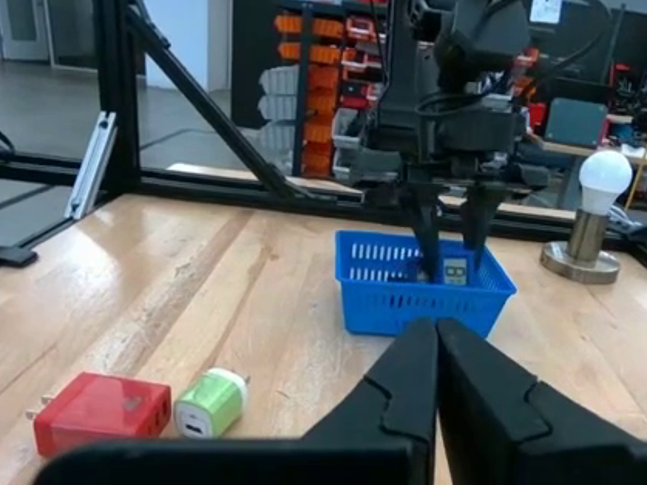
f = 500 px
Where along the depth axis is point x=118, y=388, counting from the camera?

roughly 0.312 m

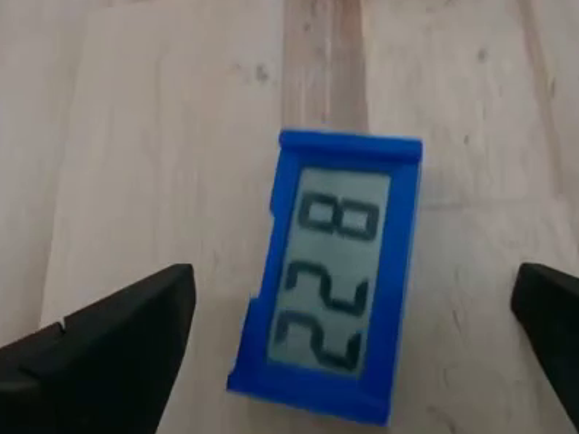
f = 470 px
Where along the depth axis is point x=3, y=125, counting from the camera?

roughly 0.122 m

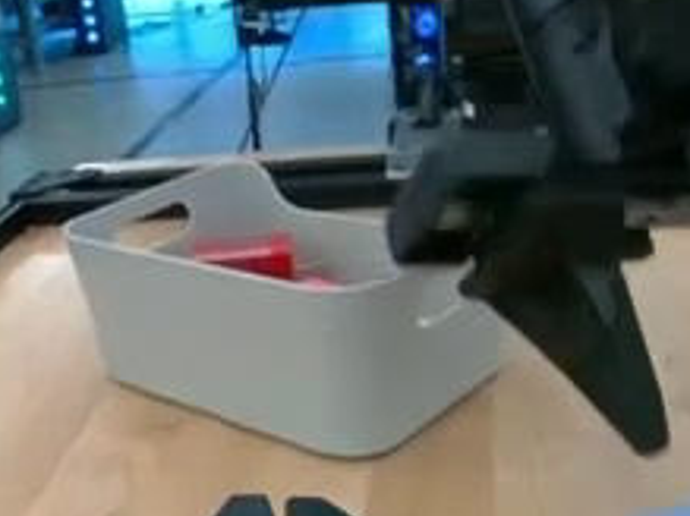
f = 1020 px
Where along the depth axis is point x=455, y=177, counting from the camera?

roughly 0.307 m

